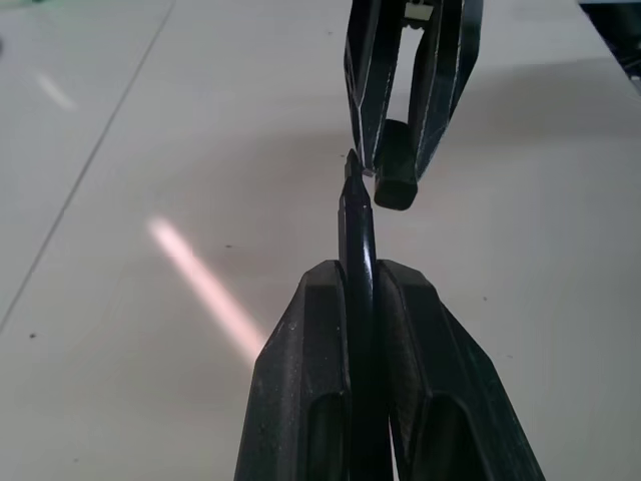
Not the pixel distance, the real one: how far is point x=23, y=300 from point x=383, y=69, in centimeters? ~23.6cm
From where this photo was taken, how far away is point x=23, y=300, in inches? ~8.9in
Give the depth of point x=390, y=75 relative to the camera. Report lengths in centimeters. ~11.1cm
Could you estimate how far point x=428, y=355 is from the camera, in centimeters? ~6.3cm
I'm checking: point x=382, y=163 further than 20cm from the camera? no
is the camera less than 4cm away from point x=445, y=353 no
